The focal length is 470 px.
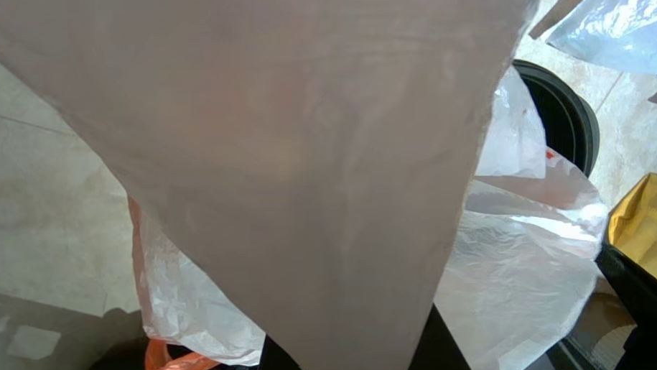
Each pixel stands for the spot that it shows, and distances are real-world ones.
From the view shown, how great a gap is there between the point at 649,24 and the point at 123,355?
89.2 centimetres

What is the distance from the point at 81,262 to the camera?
68.7 centimetres

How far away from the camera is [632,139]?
79.6 centimetres

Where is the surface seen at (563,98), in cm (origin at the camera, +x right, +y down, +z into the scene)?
(22.3, -8.2, 47.1)

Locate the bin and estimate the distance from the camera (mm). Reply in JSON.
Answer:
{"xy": [565, 118], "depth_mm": 486}

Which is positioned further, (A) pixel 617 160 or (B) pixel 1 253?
(A) pixel 617 160

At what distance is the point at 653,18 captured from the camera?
63.4cm

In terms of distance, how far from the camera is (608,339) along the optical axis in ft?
2.743

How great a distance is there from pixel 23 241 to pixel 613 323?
1006 millimetres

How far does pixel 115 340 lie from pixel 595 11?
2.843 feet

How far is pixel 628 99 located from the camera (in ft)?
2.512

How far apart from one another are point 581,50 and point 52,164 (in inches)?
29.46

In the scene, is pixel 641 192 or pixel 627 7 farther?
pixel 641 192

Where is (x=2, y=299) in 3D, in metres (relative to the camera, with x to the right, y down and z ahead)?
(-0.509, 0.177, 0.678)

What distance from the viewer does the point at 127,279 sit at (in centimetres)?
71.7

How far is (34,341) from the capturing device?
2.353 feet

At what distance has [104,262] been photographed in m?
0.696
